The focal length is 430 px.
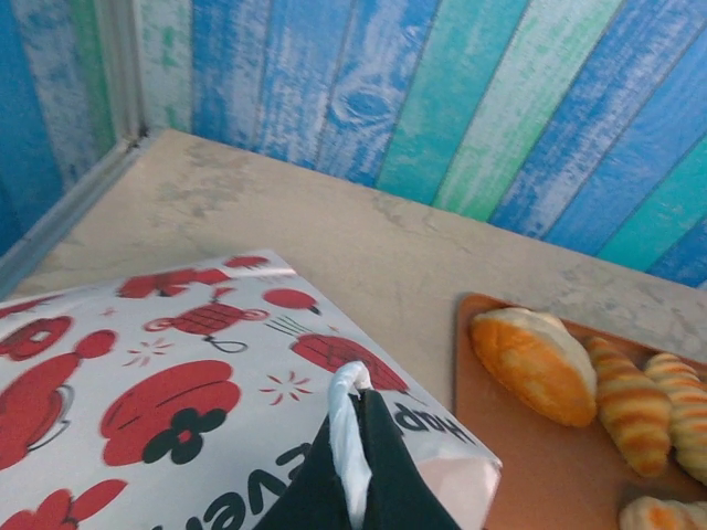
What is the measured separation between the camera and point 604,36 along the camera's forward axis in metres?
0.490

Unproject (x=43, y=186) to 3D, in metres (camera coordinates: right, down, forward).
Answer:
(-0.362, -0.092, 0.495)

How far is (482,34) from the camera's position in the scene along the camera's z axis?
0.506 metres

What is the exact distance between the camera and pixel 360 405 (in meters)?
0.084

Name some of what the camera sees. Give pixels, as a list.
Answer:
- paper bag (166, 377)

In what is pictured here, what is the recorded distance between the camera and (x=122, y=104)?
592 mm

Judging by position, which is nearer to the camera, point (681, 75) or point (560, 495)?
point (560, 495)

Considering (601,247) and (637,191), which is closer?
(637,191)

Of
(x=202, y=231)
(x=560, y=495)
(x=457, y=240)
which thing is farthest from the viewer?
(x=457, y=240)

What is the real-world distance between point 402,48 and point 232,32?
0.214 metres

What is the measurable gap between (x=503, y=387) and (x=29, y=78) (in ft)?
1.910

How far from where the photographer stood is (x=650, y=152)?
1.885 ft

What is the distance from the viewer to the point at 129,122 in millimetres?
613

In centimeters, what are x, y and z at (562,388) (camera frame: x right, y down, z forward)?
(20.5, 12.1, 42.3)

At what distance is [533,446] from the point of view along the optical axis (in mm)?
421

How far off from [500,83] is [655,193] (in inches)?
11.31

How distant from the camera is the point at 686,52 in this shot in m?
0.490

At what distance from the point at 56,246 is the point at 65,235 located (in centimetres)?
1.7
